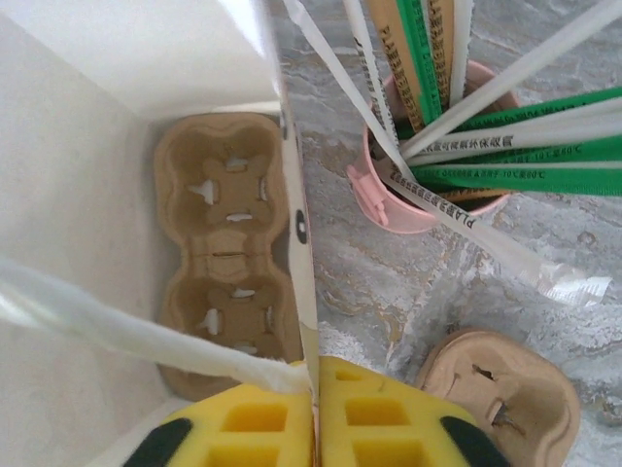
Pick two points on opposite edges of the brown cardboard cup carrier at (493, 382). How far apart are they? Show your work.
Actual size ~ 10.8 cm
Edge pixels: (442, 341), (570, 446)
Size in the image = sqrt((570 - 442)**2 + (446 - 341)**2) = 166 px
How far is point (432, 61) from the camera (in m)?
0.212
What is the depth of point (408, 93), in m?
0.226
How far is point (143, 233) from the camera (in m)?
0.282
